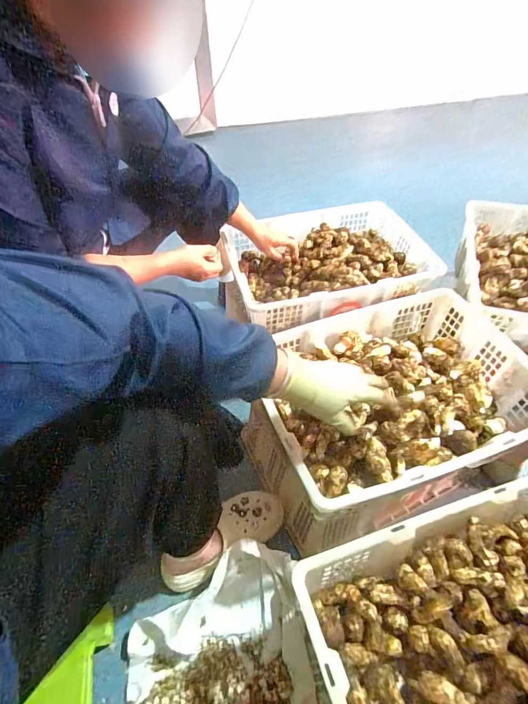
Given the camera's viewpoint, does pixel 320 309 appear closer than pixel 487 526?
No

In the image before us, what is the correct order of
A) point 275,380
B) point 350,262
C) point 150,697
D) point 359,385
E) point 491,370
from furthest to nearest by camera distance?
point 350,262, point 491,370, point 150,697, point 359,385, point 275,380

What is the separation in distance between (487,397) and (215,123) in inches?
87.54

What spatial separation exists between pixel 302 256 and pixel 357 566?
0.752 meters

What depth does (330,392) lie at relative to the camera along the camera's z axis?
1.591 feet

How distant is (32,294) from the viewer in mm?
241

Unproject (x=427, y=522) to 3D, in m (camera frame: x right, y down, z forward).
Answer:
(0.220, 0.230, 0.498)

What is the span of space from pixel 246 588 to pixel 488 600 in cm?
41.4

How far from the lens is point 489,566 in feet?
1.641

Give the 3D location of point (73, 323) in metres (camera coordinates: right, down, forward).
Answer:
(-0.130, -0.019, 0.257)

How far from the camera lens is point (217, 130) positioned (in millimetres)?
2347

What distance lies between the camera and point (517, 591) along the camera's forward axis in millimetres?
470

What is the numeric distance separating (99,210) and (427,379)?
66.7 cm

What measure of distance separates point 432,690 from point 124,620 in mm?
542

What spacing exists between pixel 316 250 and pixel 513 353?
527 mm

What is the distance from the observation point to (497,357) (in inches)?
29.31

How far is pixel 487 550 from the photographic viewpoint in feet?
1.680

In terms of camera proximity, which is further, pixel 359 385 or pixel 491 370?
pixel 491 370

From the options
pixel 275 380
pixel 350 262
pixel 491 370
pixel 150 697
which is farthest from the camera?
pixel 350 262

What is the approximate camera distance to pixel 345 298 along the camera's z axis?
862 millimetres

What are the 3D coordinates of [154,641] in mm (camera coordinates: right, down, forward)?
(-195, 517, 635)

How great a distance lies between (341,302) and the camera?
0.875 metres

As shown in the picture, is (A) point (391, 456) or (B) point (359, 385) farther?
(A) point (391, 456)
